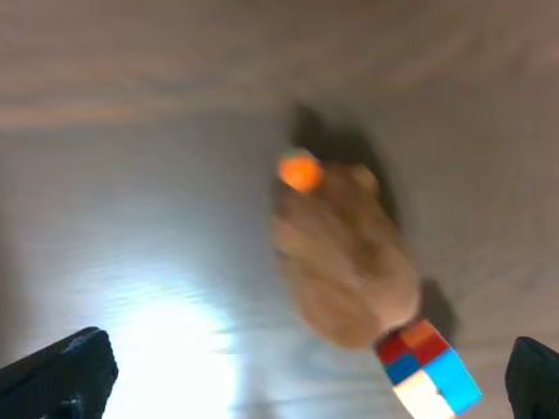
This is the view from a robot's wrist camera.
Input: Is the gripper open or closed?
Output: The gripper is open.
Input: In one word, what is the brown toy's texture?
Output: Fuzzy
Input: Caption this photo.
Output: Blurry brown plush toy on a table
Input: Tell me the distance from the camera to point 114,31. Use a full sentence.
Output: Looking through the camera, point 114,31 is about 10.2 in away.
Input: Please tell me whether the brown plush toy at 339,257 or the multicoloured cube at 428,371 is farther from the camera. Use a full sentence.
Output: For the brown plush toy at 339,257 versus the multicoloured cube at 428,371, the deeper object is the multicoloured cube.
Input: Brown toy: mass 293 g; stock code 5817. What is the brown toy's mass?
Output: 293 g
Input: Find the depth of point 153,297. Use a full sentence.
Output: By my estimate, point 153,297 is 11.7 in from the camera.
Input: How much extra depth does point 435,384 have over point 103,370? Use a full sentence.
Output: Taking point 103,370 as the reference, point 435,384 is farther away by 7.1 in.
